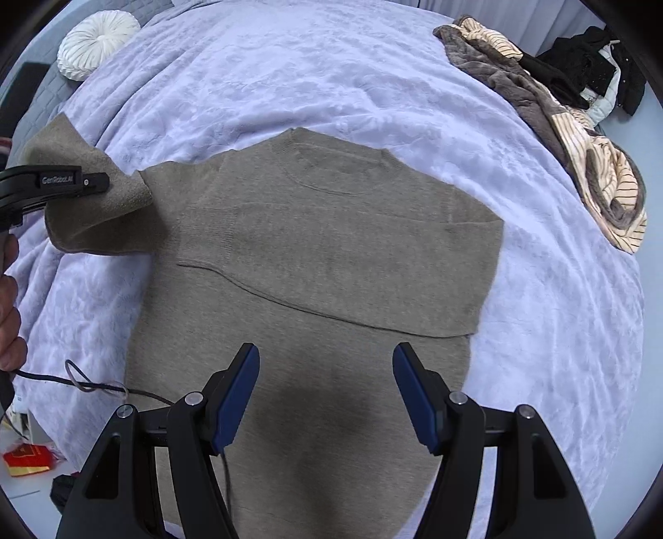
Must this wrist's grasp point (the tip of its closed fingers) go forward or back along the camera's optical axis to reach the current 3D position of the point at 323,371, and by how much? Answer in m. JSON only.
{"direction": "forward", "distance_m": 0.124}

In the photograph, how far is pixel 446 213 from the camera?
0.29m

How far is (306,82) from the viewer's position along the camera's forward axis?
14.05 inches

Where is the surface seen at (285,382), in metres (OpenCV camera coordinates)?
(-0.041, 0.102, 0.249)

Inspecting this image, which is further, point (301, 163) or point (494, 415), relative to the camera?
point (301, 163)

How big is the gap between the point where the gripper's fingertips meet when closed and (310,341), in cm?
13.7

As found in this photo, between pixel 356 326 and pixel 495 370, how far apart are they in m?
0.19

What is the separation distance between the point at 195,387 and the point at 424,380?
254 mm

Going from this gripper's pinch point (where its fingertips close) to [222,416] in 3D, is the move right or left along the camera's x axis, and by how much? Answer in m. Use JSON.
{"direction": "left", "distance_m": 0.035}

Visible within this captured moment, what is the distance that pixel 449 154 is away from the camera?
1.009ft

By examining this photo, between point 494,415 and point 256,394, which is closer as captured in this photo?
point 494,415

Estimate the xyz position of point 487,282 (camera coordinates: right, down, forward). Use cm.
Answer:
(19.7, -0.2, 26.8)

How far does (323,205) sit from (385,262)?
0.10 m

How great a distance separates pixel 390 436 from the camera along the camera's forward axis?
0.755ft

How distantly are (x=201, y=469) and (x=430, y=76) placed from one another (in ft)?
2.06

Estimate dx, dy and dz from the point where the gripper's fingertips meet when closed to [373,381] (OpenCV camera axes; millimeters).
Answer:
(49, 65, 120)

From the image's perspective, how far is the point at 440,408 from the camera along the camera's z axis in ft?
0.24

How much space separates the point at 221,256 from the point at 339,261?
13.7 centimetres

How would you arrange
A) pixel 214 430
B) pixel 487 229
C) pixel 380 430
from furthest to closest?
pixel 487 229 > pixel 380 430 > pixel 214 430

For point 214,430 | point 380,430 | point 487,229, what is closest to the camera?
point 214,430

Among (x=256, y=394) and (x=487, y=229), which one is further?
(x=487, y=229)

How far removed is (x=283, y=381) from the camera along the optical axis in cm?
25.0

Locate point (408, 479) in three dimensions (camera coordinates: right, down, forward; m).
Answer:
(0.092, 0.216, 0.212)

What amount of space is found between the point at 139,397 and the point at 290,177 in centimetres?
34.0

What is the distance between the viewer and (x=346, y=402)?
24.3 cm

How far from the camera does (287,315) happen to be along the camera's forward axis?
0.888ft

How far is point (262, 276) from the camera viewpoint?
0.911 feet
